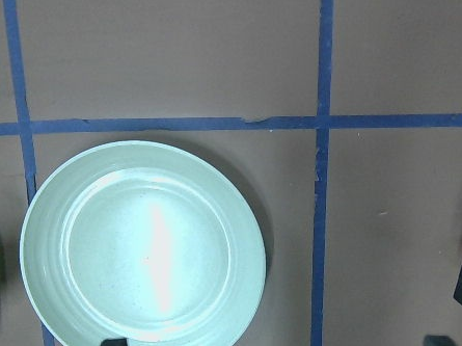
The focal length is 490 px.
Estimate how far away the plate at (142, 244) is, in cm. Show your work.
True span ≈ 19.7 cm
Edges: (24, 220), (260, 295)
Span in the image = sqrt((260 - 24)^2 + (295 - 220)^2) = 248 px
Depth = focal length * true span / span in the image = 490 * 19.7 / 248 = 38.9 cm
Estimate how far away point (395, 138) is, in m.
0.38
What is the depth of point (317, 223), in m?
0.40
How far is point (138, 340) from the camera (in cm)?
42.4
